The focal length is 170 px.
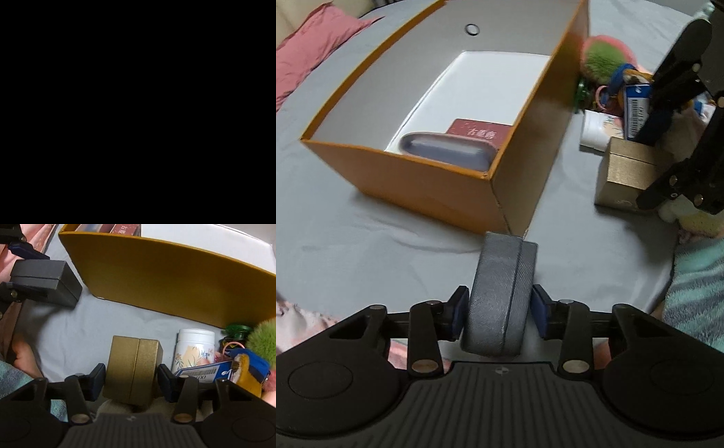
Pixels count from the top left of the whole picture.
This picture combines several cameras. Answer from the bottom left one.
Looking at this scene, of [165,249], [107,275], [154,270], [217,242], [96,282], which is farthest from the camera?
[217,242]

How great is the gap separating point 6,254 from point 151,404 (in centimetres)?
33.2

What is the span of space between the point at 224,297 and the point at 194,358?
70mm

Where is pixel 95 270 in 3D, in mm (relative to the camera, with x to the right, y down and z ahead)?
(-43, -66, 167)

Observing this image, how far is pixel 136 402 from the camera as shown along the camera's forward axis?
125mm

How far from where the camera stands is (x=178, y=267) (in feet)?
0.430

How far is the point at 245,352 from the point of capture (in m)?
0.137

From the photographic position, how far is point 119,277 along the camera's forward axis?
0.169m

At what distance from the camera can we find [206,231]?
0.261 m

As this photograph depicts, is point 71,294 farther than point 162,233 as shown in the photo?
No

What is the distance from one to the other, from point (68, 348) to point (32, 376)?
0.060 meters

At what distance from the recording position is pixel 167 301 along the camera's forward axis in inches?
7.45

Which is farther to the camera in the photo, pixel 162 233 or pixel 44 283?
pixel 162 233

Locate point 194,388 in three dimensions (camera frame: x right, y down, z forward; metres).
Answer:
(0.028, 0.026, 0.081)

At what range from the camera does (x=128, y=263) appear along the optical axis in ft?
0.469

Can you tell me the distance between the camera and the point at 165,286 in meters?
0.161

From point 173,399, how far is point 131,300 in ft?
0.469

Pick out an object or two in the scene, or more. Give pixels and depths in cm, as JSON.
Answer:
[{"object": "gold box", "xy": [135, 367], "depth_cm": 13.2}, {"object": "white floral jar", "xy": [194, 349], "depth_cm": 17.9}]
